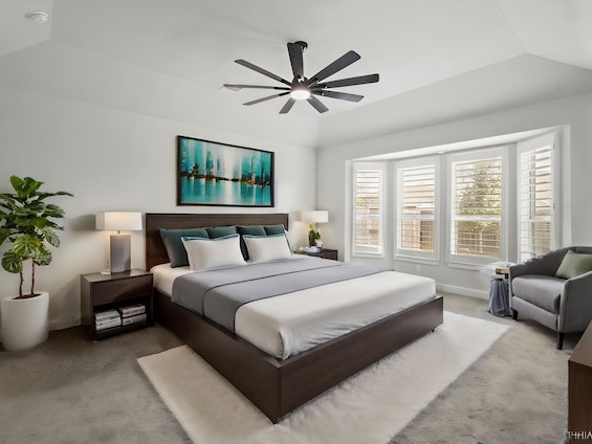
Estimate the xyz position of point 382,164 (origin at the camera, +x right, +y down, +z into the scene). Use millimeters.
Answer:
(1606, -1059, 5777)

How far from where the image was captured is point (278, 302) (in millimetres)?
2341

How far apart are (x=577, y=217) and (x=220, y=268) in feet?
13.3

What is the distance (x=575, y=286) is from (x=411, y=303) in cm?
146

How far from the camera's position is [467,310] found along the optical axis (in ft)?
13.5

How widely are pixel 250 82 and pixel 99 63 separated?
1.66m

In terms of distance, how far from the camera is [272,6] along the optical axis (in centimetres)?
249

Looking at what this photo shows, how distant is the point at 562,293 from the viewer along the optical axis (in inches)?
116

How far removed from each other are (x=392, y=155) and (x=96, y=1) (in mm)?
4430

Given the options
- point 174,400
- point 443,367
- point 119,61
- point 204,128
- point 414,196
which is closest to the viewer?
point 174,400

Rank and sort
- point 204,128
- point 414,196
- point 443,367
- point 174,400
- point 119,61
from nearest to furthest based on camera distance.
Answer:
point 174,400 → point 443,367 → point 119,61 → point 204,128 → point 414,196

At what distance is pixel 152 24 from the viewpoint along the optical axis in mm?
2678

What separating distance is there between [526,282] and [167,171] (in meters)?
4.55

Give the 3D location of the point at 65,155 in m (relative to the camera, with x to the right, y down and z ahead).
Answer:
(-2.59, -0.74, 3.35)

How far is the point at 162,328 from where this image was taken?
3.42m

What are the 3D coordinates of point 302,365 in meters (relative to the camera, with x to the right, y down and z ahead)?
(0.04, 0.93, 1.98)

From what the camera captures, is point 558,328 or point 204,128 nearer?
point 558,328

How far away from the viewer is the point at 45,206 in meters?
3.01

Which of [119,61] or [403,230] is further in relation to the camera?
[403,230]

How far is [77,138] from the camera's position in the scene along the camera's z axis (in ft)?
11.2

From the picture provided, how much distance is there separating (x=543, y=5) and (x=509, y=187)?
2.80 m

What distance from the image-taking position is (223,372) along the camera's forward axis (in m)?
2.34

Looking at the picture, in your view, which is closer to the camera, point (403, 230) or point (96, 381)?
point (96, 381)
